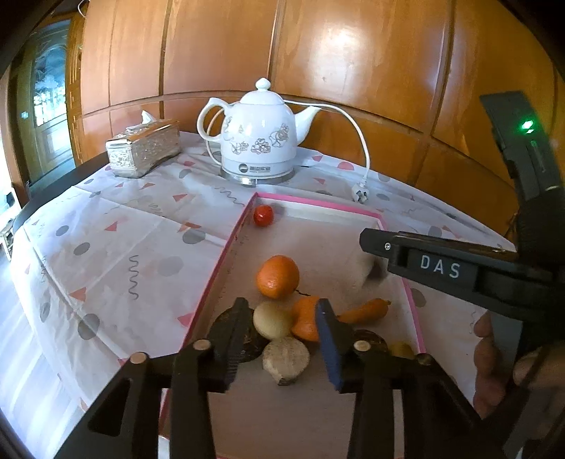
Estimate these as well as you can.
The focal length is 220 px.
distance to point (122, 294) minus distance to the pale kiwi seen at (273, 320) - 3.5 cm
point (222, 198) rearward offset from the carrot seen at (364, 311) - 14.0 cm
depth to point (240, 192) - 34.7 cm
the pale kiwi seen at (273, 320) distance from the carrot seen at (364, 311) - 9.0 cm
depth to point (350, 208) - 29.7 cm
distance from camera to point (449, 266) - 6.5 cm
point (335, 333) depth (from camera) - 8.5 cm
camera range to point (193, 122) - 53.1 cm
